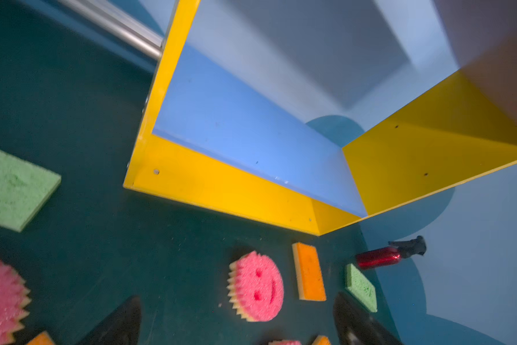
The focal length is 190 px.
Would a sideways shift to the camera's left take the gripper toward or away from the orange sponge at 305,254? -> away from
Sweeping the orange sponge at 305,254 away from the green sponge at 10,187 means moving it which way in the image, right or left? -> right
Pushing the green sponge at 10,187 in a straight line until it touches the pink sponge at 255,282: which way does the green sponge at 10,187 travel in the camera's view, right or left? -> right
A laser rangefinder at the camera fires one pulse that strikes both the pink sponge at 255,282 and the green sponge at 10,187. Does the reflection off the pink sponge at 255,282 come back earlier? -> no
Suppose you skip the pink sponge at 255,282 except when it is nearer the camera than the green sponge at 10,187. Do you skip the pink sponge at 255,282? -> yes
